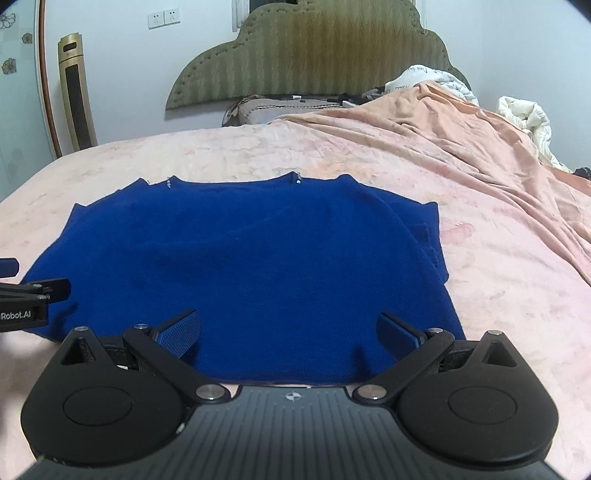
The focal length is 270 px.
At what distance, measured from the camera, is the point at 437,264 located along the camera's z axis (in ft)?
0.724

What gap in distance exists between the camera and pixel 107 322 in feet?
0.577

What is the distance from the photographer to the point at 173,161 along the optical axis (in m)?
0.454

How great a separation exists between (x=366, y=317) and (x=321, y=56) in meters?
1.490

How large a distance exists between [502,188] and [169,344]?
47.4 cm

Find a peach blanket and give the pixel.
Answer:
(462, 148)

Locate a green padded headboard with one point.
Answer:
(314, 55)

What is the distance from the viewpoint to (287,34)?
1.096m

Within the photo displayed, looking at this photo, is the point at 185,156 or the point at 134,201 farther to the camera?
the point at 185,156

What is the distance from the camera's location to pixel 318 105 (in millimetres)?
1144

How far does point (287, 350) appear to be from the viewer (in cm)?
17.1

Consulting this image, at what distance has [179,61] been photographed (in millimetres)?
1067

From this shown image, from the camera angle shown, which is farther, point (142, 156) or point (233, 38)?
point (233, 38)

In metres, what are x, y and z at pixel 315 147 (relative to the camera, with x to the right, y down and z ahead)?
(0.041, -0.191, 0.498)

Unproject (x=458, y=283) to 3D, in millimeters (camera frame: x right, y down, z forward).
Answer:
(151, 33, 218)

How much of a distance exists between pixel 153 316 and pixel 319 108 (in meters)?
1.119

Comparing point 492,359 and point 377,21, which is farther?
point 377,21

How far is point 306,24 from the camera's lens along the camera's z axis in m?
1.078

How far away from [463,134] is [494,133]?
8.8 centimetres
